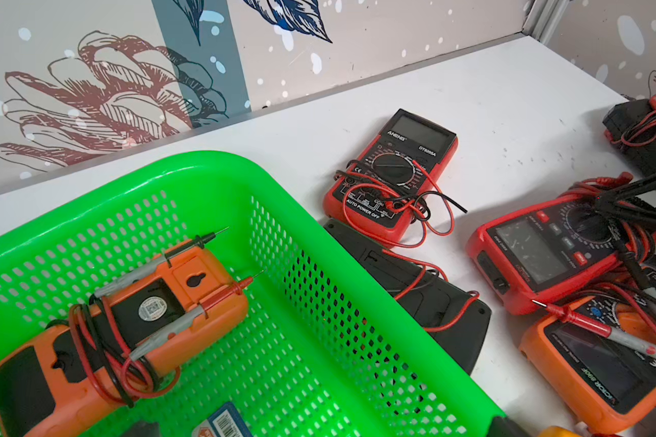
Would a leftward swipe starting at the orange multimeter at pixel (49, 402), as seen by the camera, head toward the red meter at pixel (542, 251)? no
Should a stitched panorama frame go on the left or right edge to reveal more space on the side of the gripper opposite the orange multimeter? right
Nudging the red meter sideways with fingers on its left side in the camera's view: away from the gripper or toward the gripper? away from the gripper
